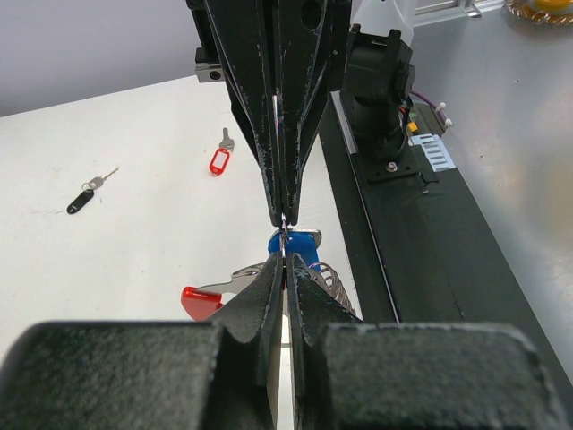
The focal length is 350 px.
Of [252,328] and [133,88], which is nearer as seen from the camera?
[252,328]

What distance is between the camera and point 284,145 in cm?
14.1

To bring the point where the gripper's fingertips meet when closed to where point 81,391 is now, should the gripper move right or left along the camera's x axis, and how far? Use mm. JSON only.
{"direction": "left", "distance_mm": 16}

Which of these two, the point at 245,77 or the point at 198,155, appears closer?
the point at 245,77

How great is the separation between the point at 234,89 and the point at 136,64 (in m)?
0.683

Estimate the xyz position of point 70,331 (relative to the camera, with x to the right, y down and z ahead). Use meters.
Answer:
(-0.021, 0.011, 0.034)

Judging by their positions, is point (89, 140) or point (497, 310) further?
point (89, 140)

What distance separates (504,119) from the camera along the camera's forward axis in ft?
1.624

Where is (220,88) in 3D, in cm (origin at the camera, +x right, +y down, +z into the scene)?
(-12.5, -24.4, 64.6)

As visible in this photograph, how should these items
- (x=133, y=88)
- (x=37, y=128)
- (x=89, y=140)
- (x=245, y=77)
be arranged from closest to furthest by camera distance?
(x=245, y=77) → (x=89, y=140) → (x=37, y=128) → (x=133, y=88)

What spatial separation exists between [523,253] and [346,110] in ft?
1.003

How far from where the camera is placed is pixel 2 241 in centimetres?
51.4

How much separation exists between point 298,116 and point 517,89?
540 mm

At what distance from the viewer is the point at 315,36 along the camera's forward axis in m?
0.128

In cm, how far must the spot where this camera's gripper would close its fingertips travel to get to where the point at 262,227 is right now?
31.0

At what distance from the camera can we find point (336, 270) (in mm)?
412

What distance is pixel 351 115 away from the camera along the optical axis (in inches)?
20.92

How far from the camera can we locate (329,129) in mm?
543

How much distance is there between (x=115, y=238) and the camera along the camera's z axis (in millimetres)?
485

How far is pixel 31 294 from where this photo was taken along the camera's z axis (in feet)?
1.490

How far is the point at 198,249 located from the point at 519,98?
1.677 ft

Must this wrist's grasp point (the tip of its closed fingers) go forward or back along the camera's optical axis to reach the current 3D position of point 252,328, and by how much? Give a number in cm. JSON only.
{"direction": "back", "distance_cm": 7.6}

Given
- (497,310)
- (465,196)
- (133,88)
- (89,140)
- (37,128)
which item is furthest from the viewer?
(133,88)

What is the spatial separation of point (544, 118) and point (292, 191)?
1.663 ft

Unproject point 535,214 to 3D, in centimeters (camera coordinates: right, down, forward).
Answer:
(29.0, -0.7, 40.7)

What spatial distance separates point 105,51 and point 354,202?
1.908ft

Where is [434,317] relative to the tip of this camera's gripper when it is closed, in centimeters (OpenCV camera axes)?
(15.2, 8.3, 21.0)
